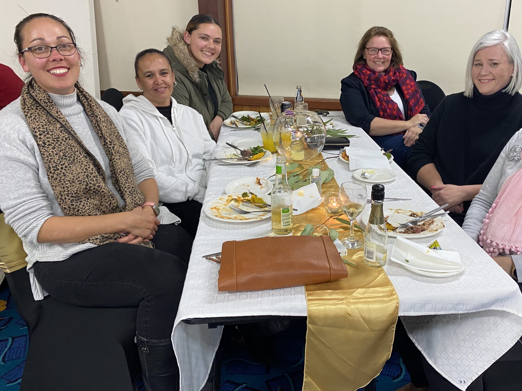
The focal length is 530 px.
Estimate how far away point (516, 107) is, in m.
2.171
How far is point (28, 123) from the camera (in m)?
1.608
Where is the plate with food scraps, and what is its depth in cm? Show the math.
Pixel: (404, 217)
Edges: (363, 213), (443, 228)
Apparent size = √((443 − 363)² + (228 − 213)²) = 81 px
True size ≈ 23.2 cm
Depth = focal length × true size ÷ apparent size = 530 × 23.2 ÷ 81 = 151.8 cm
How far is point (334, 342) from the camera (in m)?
1.223
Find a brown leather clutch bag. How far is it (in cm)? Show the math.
Pixel: (279, 263)
Edges: (220, 267), (341, 258)
Apparent size = √((341 − 220)² + (267 − 258)²) = 121 px
True size ≈ 28.1 cm
Depth = focal length × true size ÷ apparent size = 530 × 28.1 ÷ 121 = 123.1 cm
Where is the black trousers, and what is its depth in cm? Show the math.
Pixel: (125, 279)
Edges: (37, 279), (184, 277)
Apparent size = √((184 − 37)² + (279 − 277)²) = 147 px
True size ≈ 43.5 cm
Depth = focal length × true size ÷ apparent size = 530 × 43.5 ÷ 147 = 156.8 cm
